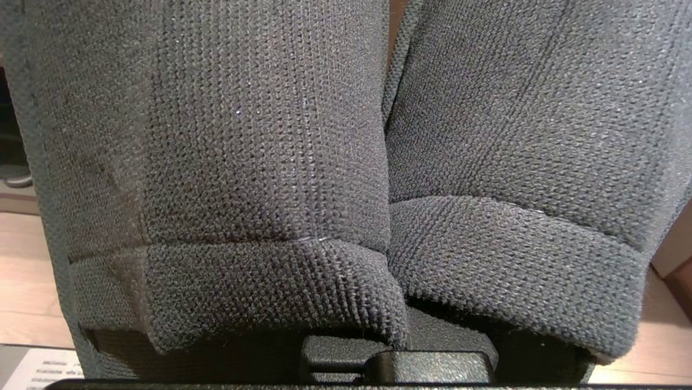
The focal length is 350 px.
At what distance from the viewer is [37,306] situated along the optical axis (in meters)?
0.73

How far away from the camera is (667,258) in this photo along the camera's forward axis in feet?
2.99

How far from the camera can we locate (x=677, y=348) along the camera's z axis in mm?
793

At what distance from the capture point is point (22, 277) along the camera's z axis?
76.8 centimetres

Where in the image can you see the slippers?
(227, 162)
